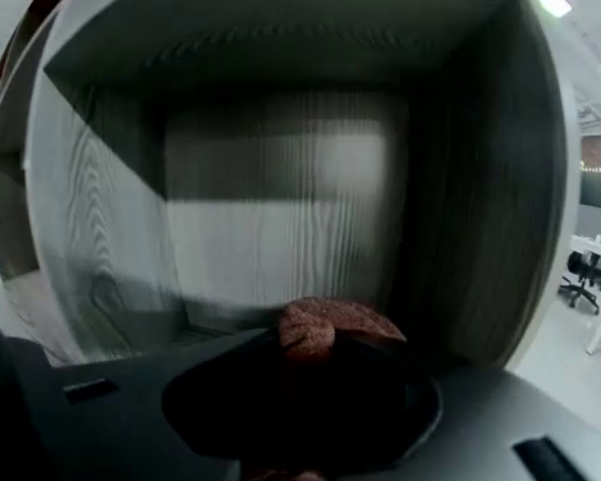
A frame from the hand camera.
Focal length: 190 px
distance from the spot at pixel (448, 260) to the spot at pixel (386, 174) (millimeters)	91
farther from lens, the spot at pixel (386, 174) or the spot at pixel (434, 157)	spot at pixel (386, 174)
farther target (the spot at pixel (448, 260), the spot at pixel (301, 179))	spot at pixel (301, 179)
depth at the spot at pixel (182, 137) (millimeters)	163
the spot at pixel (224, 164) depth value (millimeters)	170
